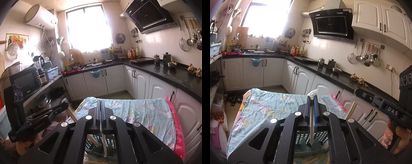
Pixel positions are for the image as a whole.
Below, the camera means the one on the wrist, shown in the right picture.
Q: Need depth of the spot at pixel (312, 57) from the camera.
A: 1696 millimetres.
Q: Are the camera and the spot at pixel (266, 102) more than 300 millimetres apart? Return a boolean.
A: True
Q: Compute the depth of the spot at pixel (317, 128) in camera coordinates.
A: 63 millimetres.
